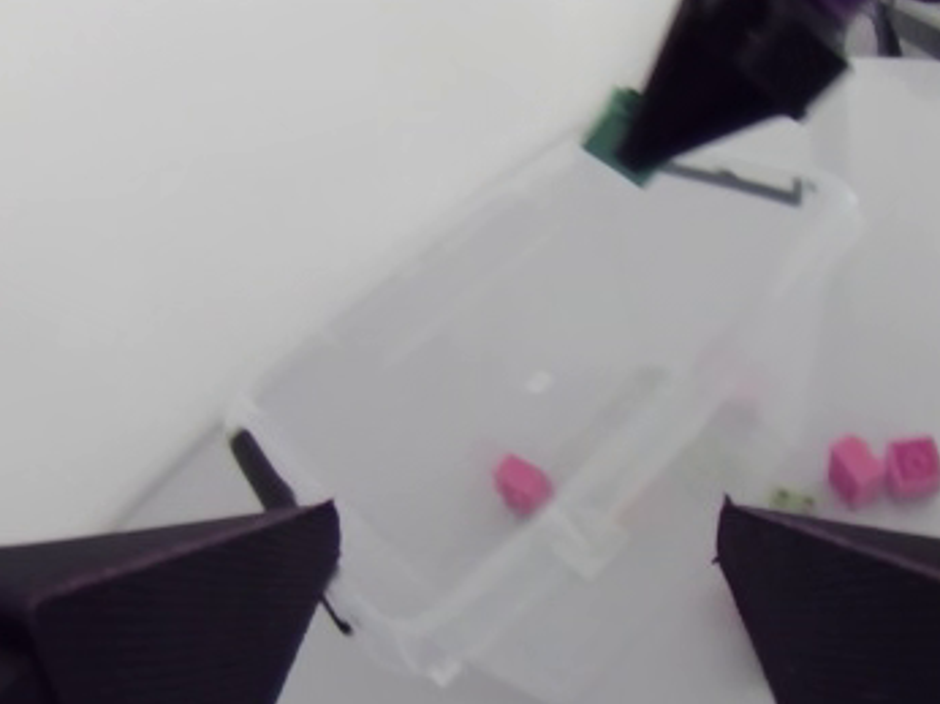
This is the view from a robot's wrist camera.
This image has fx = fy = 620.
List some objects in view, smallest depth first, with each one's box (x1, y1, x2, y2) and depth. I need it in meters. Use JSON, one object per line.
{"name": "pink block", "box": [829, 435, 886, 508], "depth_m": 0.308}
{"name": "pink block", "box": [494, 454, 552, 516], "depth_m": 0.374}
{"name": "clear plastic container", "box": [228, 139, 858, 701], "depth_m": 0.454}

